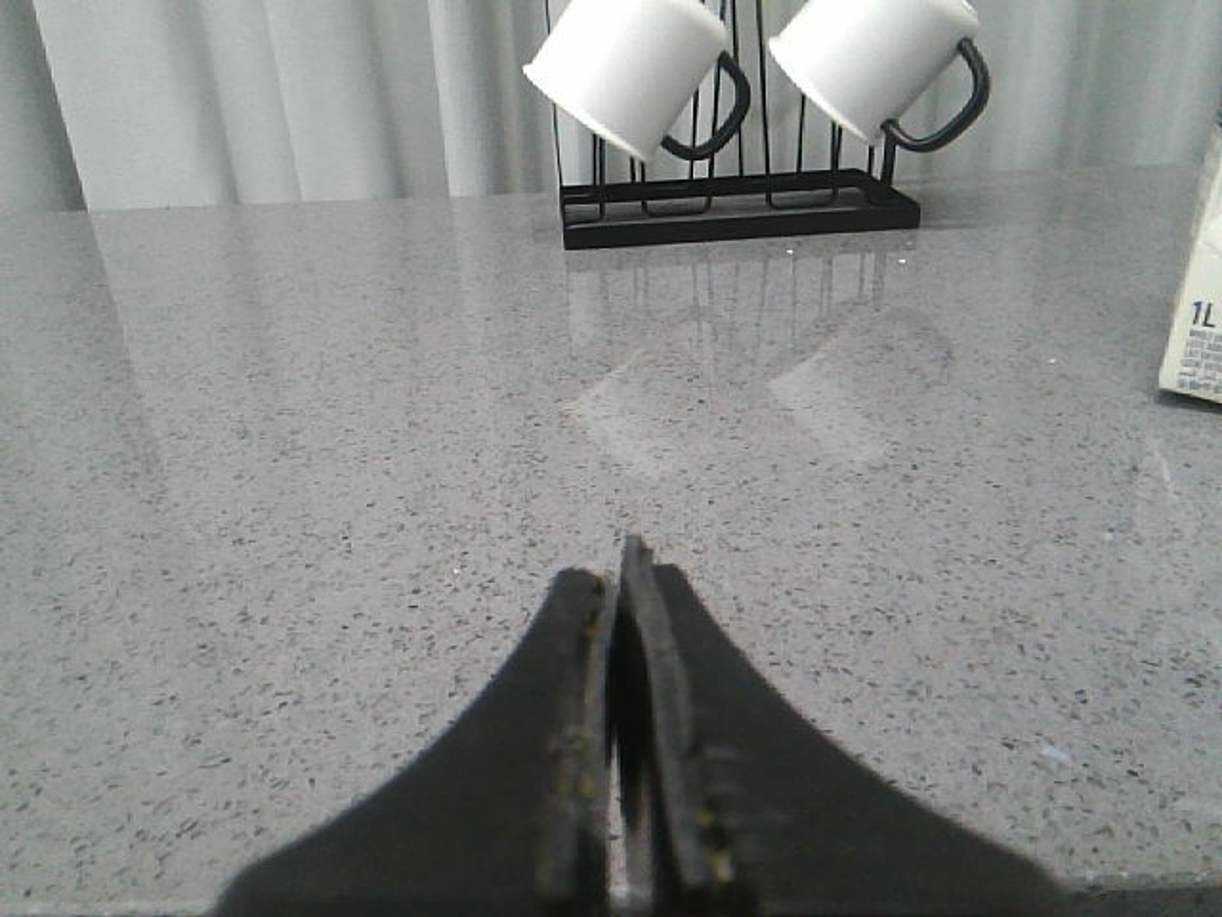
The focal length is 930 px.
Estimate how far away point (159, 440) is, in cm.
36.1
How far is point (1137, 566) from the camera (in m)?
0.256
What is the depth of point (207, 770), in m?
0.206
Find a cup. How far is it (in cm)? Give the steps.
Position in the image: (863, 58)
Opposite edges: (787, 75), (988, 75)
Size in the image = 988 − 787 = 201 px
Physical size ≈ 10.9 cm
Distance = focal length × physical size ÷ size in the image = 930 × 10.9 ÷ 201 = 50.4 cm
